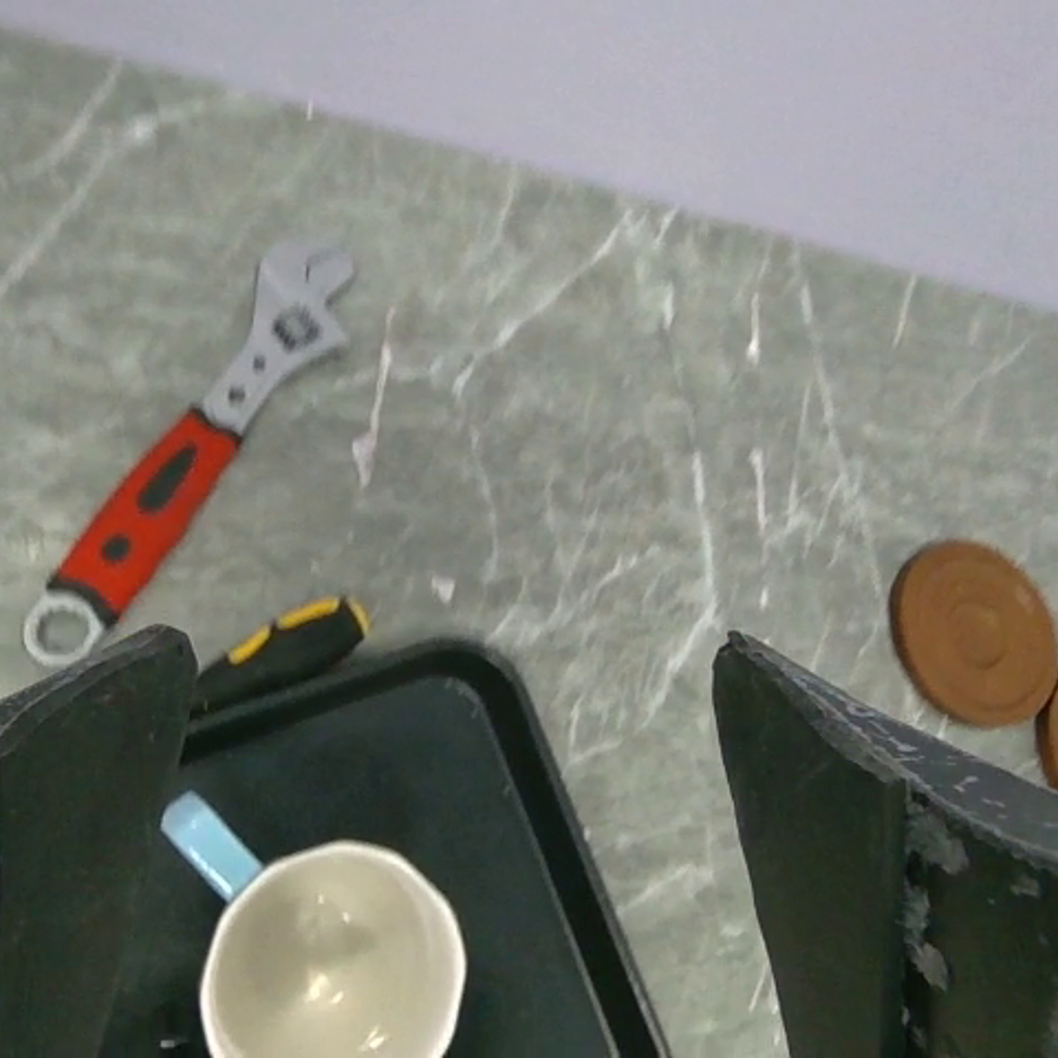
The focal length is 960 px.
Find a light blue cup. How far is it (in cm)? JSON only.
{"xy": [331, 959], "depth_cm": 39.4}
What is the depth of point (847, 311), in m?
0.61
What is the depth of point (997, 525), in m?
0.59
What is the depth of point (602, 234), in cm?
57.1
